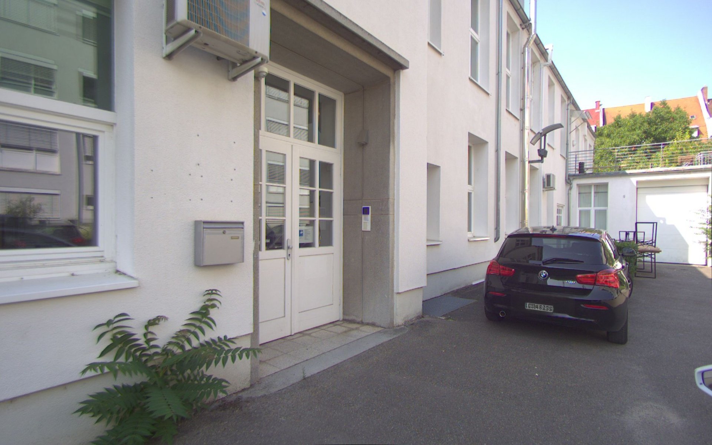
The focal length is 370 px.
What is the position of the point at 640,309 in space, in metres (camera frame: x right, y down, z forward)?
(4.86, 1.39, 6.31)

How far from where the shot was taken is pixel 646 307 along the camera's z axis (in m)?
6.40

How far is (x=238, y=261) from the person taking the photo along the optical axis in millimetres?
3051

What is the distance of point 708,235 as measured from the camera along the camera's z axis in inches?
584

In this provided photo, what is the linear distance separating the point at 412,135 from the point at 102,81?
3.85 meters

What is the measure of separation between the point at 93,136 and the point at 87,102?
221 millimetres

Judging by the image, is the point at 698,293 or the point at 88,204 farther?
the point at 698,293

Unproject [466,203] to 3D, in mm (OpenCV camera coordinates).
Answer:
(2902, -548, 9802)

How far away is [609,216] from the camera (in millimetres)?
17395

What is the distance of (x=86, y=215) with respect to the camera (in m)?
2.56

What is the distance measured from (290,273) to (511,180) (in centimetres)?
939

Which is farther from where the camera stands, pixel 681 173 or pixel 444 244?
pixel 681 173

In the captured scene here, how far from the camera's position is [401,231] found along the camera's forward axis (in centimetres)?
514

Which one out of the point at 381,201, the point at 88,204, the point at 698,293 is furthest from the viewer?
the point at 698,293

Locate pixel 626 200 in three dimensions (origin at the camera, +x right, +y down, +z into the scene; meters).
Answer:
(12.47, -1.13, 17.00)

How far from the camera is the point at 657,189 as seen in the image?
1687 centimetres

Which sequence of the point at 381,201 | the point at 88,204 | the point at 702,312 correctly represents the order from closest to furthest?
the point at 88,204
the point at 381,201
the point at 702,312

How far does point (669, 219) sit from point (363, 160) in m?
18.1

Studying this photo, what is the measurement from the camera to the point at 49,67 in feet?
7.67

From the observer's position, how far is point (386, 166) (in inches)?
197

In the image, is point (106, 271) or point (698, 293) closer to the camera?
point (106, 271)

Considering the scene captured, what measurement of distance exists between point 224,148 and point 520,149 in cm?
1095

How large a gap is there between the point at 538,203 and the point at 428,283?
29.4ft
